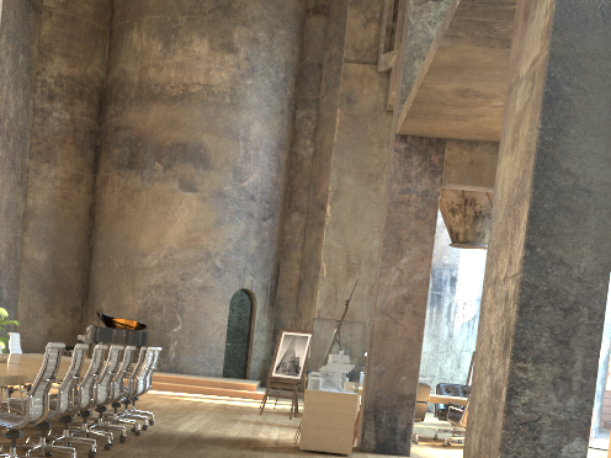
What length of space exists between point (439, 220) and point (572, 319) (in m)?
21.5

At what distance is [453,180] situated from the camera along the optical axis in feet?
44.4

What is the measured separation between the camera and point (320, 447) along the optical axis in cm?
1224

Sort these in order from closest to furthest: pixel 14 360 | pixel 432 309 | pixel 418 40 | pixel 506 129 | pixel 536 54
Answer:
pixel 536 54 < pixel 506 129 < pixel 14 360 < pixel 418 40 < pixel 432 309

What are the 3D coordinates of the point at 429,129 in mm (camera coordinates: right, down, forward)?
(1418, -1110, 13175)

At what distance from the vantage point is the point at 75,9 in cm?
2825

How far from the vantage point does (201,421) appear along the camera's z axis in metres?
15.4

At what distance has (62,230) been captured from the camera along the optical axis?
27751mm

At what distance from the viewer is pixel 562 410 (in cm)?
561

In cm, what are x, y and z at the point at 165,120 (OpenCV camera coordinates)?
(-345, -263, 2728)

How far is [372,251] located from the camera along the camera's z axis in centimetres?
2041

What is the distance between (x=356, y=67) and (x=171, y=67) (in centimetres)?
791

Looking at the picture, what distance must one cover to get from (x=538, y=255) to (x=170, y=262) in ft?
70.9

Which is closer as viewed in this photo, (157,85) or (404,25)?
(404,25)

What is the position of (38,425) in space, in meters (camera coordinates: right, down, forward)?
(-2.15, 1.56, 8.51)

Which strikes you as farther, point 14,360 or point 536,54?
point 14,360

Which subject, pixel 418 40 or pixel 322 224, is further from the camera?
pixel 322 224

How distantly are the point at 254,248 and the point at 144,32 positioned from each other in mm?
5918

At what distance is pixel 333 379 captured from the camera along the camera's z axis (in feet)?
80.9

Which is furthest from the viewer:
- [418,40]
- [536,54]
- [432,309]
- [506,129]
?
[432,309]

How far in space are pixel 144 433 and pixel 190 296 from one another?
1440 centimetres

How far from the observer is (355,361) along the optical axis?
51847mm

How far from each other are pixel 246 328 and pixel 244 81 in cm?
604
